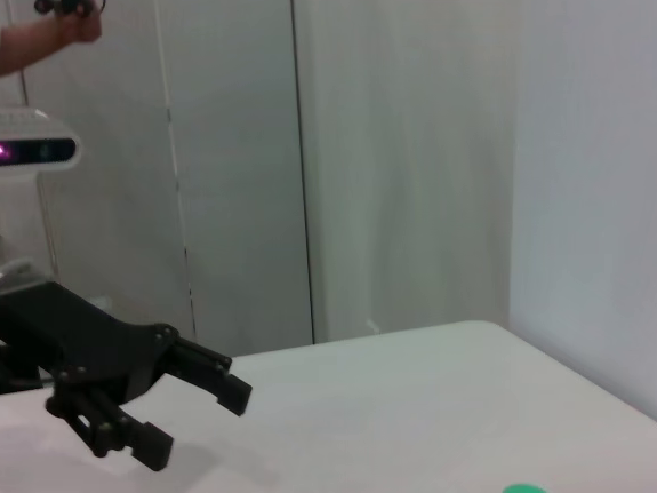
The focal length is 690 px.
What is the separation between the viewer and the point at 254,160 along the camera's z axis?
6.494 feet

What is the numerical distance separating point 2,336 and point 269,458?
0.885 feet

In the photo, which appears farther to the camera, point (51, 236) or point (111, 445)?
point (51, 236)

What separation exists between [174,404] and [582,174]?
463 mm

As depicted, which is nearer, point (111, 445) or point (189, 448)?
point (111, 445)

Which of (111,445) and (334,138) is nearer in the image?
(111,445)

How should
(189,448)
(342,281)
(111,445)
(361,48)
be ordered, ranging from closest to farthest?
(111,445) < (189,448) < (361,48) < (342,281)

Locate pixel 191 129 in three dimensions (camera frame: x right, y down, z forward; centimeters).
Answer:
(-37.9, -32.2, 193.5)

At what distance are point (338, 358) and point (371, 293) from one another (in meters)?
0.772

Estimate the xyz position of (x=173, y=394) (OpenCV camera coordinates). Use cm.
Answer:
(-15.7, 14.9, 70.3)

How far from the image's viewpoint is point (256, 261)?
2052mm

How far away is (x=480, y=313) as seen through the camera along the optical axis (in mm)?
1085

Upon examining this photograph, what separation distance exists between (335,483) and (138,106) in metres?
1.554

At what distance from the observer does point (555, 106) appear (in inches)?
28.16

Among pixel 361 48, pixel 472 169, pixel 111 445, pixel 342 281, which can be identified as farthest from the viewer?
pixel 342 281

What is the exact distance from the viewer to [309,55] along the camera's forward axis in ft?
5.712

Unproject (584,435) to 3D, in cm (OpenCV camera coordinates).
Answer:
(22.1, 16.3, 59.4)

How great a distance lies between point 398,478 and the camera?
21.49 inches

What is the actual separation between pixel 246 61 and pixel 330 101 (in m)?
0.396

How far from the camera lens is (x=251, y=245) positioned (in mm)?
2039

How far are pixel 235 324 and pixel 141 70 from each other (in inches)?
30.25

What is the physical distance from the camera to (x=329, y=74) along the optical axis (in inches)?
63.17

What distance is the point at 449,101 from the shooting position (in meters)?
1.078
